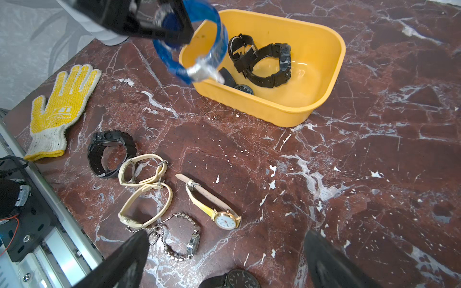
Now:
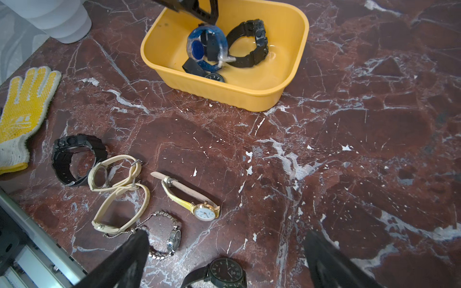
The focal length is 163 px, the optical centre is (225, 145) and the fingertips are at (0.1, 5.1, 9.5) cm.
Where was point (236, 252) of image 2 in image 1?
[253, 265]
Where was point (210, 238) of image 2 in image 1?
[227, 247]
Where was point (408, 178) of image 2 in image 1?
[444, 215]
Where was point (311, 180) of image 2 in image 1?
[336, 203]
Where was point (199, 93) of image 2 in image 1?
[228, 102]
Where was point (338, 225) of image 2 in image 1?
[363, 254]
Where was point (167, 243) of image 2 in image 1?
[187, 246]
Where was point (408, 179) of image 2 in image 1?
[444, 216]
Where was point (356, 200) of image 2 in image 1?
[385, 231]
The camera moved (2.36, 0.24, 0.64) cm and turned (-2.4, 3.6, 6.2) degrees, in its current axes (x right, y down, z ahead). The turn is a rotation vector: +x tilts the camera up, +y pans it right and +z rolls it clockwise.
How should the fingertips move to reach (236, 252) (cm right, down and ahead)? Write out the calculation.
Same point in image 1: (253, 265)
Lens distortion: small
With the camera's turn undone = (253, 265) rotated by (2.4, -3.6, -6.2) degrees = (254, 251)
Parallax in x = 254 - 236 = 18 px
Pixels from centre = 254 - 225 = 29 px
Depth = (focal length * move right - pixels from centre * move ahead) / parallax = (163 * 2.36 - 29 * 0.64) / 18 = (384.68 - 18.56) / 18 = 366.12 / 18 = 20.3 cm
Right of the camera ≈ 1.4 cm
Down from the camera ≈ 12.5 cm
Offset = (right, down, depth) - fingertips = (1.4, 12.5, 20.3) - (0.1, 5.1, 9.5) = (1.3, 7.4, 10.8) cm
Between the fingers? no
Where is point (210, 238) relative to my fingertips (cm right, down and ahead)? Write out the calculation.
Same point in image 1: (227, 247)
Lens distortion: small
With the camera's turn undone = (227, 247) rotated by (2.4, -3.6, -6.2) degrees = (227, 237)
Parallax in x = 227 - 210 = 17 px
Pixels from centre = 227 - 225 = 2 px
Depth = (focal length * move right - pixels from centre * move ahead) / parallax = (163 * 2.36 - 2 * 0.64) / 17 = (384.68 - 1.28) / 17 = 383.4 / 17 = 22.6 cm
Right of the camera ≈ -2.1 cm
Down from the camera ≈ 12.1 cm
Offset = (right, down, depth) - fingertips = (-2.1, 12.1, 22.6) - (0.1, 5.1, 9.5) = (-2.2, 7.0, 13.1) cm
Between the fingers? no
